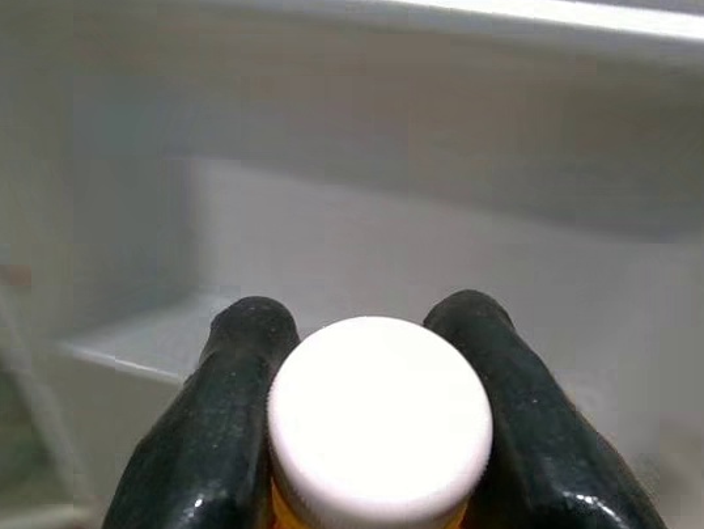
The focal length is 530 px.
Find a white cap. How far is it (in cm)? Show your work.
Position in the image: (381, 427)
Edge pixels: (273, 383), (475, 484)
Span in pixels = √((475 − 273)² + (484 − 383)²) = 226 px
Real span ≈ 2.8 cm
Depth = focal length × real span ÷ span in pixels = 530 × 2.8 ÷ 226 = 6.6 cm
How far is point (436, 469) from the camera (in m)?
0.060
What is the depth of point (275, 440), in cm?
6.4
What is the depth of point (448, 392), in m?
0.067
